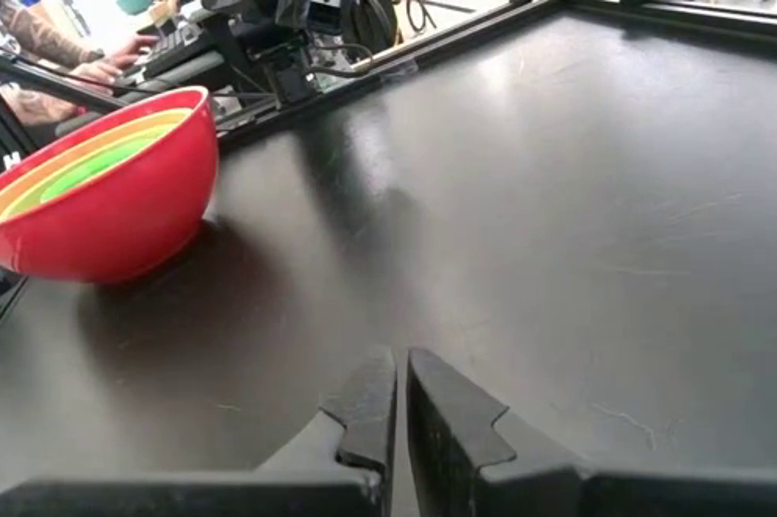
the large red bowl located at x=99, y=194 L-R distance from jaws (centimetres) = 19.0 to the left
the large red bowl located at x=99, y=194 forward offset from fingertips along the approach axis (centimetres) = 27.5
